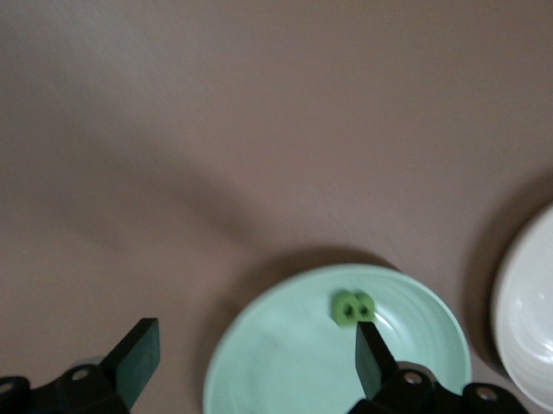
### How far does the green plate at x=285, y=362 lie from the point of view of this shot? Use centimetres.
approx. 25.7 cm

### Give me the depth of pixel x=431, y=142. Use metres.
approx. 0.252 m

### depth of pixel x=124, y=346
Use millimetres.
approx. 123 mm

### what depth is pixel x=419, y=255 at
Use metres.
approx. 0.264 m

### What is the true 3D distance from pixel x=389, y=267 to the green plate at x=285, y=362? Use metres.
approx. 0.109 m

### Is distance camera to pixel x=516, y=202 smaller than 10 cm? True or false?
false

